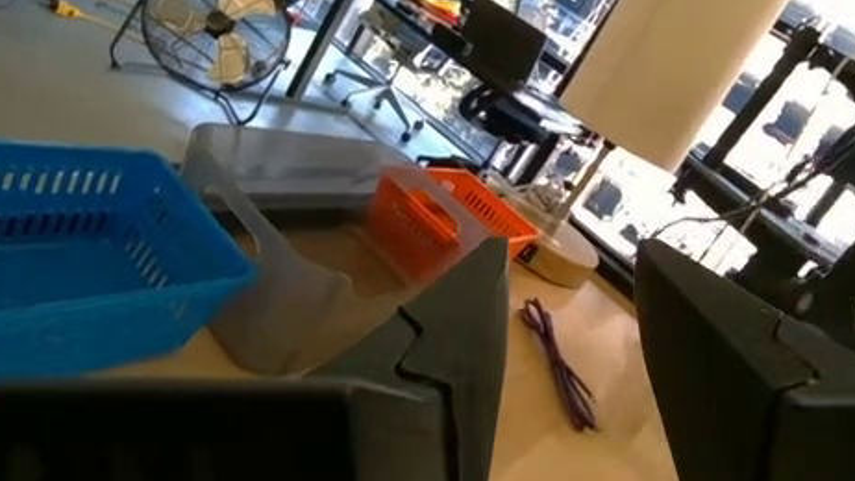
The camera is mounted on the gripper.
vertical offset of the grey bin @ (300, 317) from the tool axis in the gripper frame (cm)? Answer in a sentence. The up/down move of the end effector in its own frame that lines it up with the grey bin @ (300, 317) is 12.9 centimeters down.
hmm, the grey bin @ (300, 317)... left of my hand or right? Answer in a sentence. For alignment with the grey bin @ (300, 317), the direction of travel is left.
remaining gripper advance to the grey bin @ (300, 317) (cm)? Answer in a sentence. Along the gripper's pointing direction, the grey bin @ (300, 317) lies ahead of the fingertips by 16.9 centimeters.
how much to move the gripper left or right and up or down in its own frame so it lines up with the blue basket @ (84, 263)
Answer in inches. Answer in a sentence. Aligning the claw with the blue basket @ (84, 263) in gripper coordinates takes 9.5 inches left and 4.1 inches down.
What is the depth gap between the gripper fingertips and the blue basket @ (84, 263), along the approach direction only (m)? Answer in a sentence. Along the gripper's pointing direction, the blue basket @ (84, 263) lies ahead of the fingertips by 0.181 meters.
